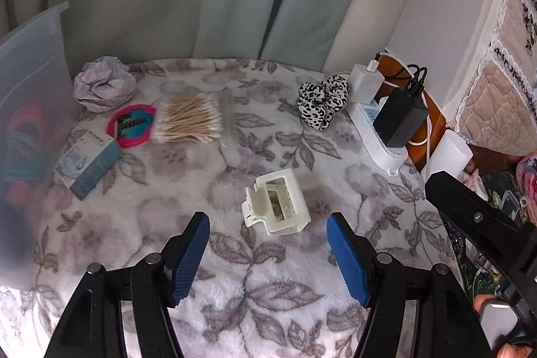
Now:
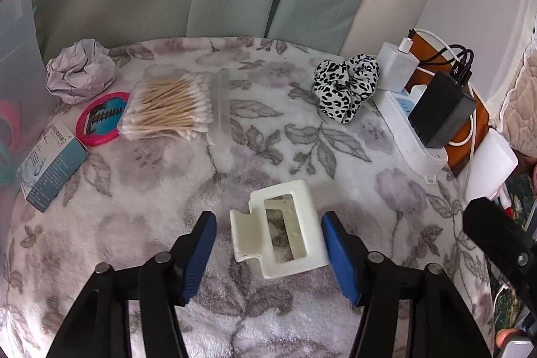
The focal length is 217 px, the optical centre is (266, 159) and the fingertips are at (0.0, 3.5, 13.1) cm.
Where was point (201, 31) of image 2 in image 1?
[205, 53]
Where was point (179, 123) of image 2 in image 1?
[198, 131]
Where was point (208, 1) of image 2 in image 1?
[213, 29]
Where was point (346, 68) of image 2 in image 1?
[323, 87]
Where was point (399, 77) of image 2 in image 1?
[367, 91]
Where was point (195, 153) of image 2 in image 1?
[211, 153]
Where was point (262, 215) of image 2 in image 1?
[265, 192]
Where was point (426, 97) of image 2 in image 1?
[386, 107]
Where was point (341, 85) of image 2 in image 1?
[318, 102]
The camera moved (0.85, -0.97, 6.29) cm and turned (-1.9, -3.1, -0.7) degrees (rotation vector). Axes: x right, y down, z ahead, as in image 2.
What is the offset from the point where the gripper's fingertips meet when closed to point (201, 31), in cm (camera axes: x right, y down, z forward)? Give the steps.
Match in image 1: (205, 53)
Lens distortion: too large to triangulate
Estimated depth ≈ 23.8 cm
Right of the camera ≈ -8.6 cm
Down from the camera ≈ -16.8 cm
Offset = (right, down, depth) - fingertips = (-8.6, -16.8, 23.8) - (0.0, 3.5, 13.1) = (-8.6, -20.3, 10.7) cm
If I closed now, would that point be between the fingertips? no
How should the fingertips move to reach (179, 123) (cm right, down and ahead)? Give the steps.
Match in image 1: (198, 131)
Lens distortion: too large to triangulate
Estimated depth ≈ 15.3 cm
Right of the camera ≈ -6.6 cm
Down from the camera ≈ -2.7 cm
Offset = (right, down, depth) - fingertips = (-6.6, -2.7, 15.3) - (0.0, 3.5, 13.1) = (-6.6, -6.2, 2.2) cm
If I closed now, would that point be between the fingertips? no
